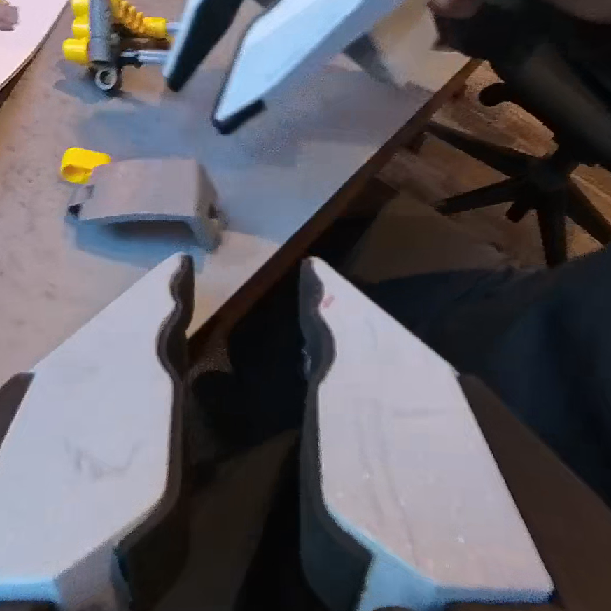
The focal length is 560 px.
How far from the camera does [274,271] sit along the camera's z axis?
7.82 inches

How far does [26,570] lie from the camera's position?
0.061 m

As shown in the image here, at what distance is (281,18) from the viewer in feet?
0.504

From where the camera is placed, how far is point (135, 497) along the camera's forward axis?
0.233ft

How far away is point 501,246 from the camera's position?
145.3 centimetres

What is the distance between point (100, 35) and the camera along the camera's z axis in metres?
0.188

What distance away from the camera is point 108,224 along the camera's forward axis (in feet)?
0.550

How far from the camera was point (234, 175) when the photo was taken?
0.204 m

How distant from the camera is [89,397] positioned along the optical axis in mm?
85
